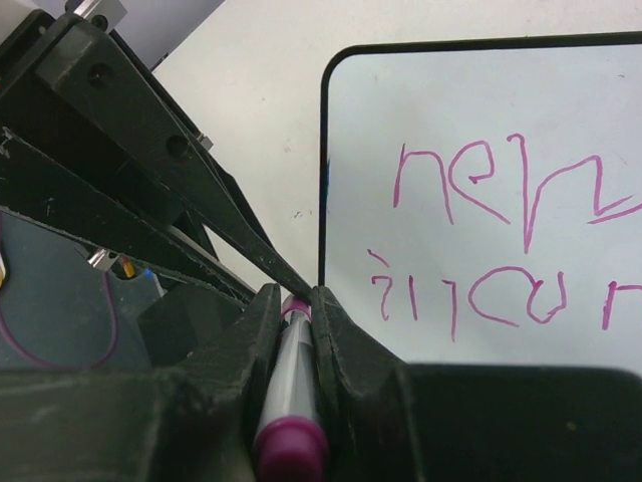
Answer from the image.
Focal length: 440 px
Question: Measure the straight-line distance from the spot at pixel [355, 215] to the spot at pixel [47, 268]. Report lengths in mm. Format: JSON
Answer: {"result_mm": 544}

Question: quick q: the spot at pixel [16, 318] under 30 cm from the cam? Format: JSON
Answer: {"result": false}

